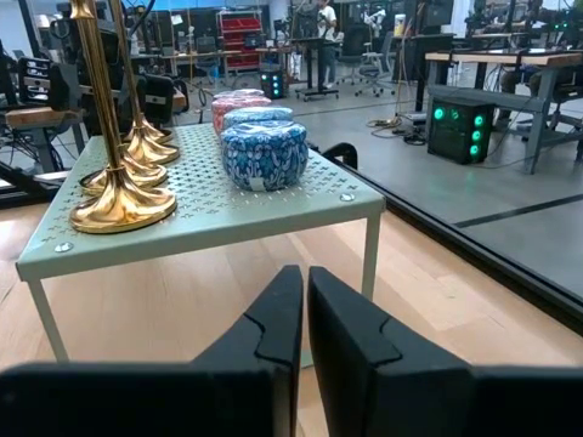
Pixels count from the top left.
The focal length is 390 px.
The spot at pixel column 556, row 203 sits 2.6 m from the camera.
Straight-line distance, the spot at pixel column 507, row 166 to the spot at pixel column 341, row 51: 3.1 m.
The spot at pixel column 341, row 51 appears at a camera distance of 5.5 m.
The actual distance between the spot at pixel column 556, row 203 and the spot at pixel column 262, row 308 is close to 3.0 m.
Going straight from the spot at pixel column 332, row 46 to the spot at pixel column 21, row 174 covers 5.5 m.
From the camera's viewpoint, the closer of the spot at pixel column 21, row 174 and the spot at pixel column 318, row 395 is the spot at pixel column 318, row 395.
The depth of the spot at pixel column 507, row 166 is 3.2 m.
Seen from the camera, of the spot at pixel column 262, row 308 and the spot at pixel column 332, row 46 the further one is the spot at pixel column 332, row 46.
